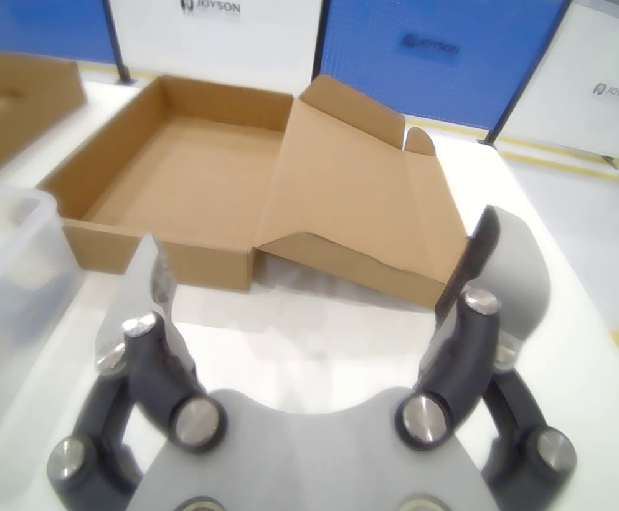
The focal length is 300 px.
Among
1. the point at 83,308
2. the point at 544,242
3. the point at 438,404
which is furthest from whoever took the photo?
the point at 544,242

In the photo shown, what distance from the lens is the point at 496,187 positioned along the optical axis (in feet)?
1.590

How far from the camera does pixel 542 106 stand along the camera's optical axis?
212.0 cm

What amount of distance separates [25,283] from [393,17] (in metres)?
2.304

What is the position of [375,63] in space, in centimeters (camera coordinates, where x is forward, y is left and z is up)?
(197.3, -46.9, 136.1)

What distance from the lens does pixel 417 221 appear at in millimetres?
385

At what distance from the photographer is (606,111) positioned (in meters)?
2.078

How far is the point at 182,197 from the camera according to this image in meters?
0.375

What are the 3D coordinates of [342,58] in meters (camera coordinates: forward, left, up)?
(1.964, -0.230, 1.392)

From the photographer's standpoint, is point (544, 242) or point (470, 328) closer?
point (470, 328)

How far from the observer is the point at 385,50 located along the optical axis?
1.898 meters

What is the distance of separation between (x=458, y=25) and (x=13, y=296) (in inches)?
97.25

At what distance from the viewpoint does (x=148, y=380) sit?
7.3 centimetres

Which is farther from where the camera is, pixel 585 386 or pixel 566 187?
pixel 566 187

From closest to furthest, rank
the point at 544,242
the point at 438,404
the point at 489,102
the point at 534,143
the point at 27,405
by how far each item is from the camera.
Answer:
the point at 438,404, the point at 27,405, the point at 544,242, the point at 489,102, the point at 534,143

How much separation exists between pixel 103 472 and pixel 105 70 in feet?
10.077

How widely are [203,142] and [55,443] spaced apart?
38.5 cm

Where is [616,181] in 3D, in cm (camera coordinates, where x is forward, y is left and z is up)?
(231.6, -266.6, 61.6)

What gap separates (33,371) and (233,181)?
0.276 metres

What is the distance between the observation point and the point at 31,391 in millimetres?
234

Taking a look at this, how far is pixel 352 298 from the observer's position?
1.044 ft

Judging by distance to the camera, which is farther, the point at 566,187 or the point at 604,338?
the point at 566,187

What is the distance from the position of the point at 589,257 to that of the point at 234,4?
8.995ft
